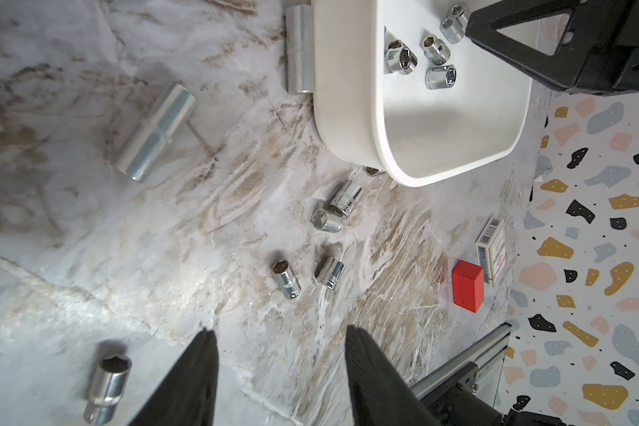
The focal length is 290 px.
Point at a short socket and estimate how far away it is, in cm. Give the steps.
Position in the image: (286, 280)
Opposite edges: (276, 262), (295, 297)
Size in pixels = sqrt((295 - 276)**2 + (297 - 262)**2) = 40 px
Physical size ~ 2.6 cm
Depth = focal length * physical size / size in pixels = 290 * 2.6 / 40 = 18.9 cm
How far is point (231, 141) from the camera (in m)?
0.170
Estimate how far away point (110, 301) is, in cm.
14.4
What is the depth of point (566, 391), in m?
0.569
